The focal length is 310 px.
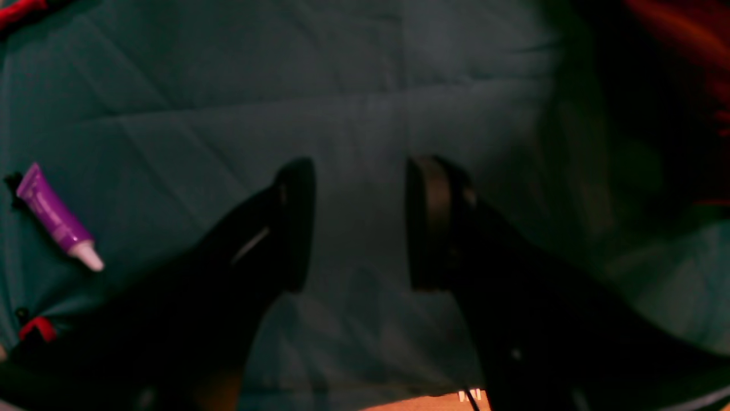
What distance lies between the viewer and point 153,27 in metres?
0.190

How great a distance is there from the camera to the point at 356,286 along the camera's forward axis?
18.0 cm

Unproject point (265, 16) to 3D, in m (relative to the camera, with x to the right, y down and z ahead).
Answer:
(-0.063, -0.114, 0.183)

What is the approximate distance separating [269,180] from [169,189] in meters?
0.065

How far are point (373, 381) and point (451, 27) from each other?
206mm

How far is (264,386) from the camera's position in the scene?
0.613ft

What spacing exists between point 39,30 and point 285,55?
172 mm

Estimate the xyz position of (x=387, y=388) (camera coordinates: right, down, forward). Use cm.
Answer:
(0.9, 10.4, 17.9)

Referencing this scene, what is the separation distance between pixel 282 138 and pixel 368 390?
0.512 feet

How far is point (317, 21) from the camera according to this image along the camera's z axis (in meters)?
0.179

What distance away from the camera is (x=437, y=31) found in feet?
0.564

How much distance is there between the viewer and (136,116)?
19.2 centimetres

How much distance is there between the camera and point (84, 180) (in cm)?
19.6

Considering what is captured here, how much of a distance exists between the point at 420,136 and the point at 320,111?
0.197 feet

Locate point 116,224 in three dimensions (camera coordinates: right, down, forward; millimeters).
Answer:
(-162, 10, 195)

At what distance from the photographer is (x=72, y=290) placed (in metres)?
0.197

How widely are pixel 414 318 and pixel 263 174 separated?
122 mm

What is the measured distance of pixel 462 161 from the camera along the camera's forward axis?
0.172 metres
